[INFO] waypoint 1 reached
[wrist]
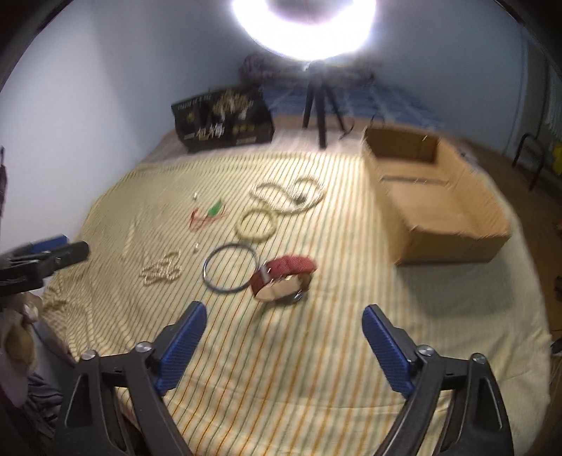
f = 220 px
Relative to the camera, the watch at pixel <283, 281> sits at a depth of 19.0 centimeters.
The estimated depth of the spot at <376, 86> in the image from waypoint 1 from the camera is 98.9 centimeters.
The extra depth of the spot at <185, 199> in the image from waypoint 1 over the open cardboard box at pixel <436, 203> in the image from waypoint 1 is 9.3 centimeters.
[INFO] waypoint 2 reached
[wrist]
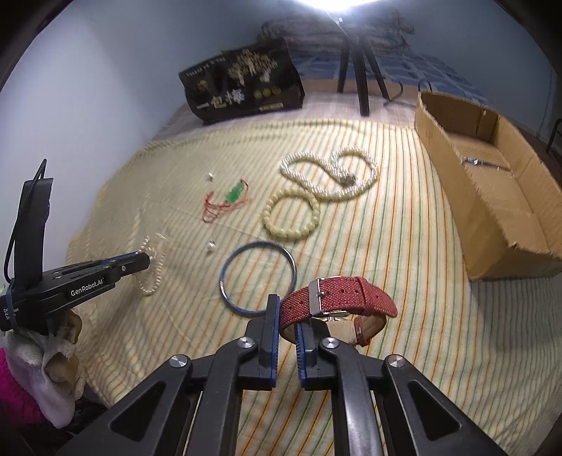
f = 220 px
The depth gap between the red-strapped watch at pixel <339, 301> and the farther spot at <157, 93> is 35.4 centimeters.
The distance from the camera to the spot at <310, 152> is 26.5 centimeters.
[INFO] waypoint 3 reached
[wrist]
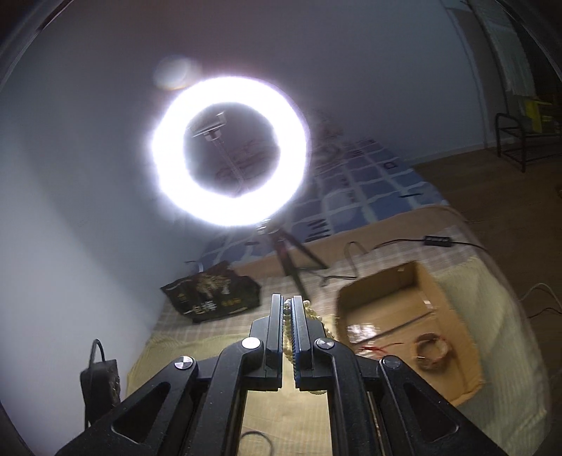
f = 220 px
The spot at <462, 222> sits 41.6 centimeters from the camera.
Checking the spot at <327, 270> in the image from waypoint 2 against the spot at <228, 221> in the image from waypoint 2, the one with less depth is the spot at <327, 270> in the image from waypoint 2.
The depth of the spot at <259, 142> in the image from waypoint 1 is 46.8 centimeters.
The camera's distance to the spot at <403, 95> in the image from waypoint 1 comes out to 87.4 centimeters.
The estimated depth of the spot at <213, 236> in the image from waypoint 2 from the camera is 22.6 centimeters.
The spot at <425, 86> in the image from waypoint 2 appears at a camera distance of 39.5 centimeters.
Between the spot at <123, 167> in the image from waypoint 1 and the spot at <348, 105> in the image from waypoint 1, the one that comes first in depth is the spot at <123, 167> in the image from waypoint 1.
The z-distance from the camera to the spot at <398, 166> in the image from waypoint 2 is 21.8 centimeters.
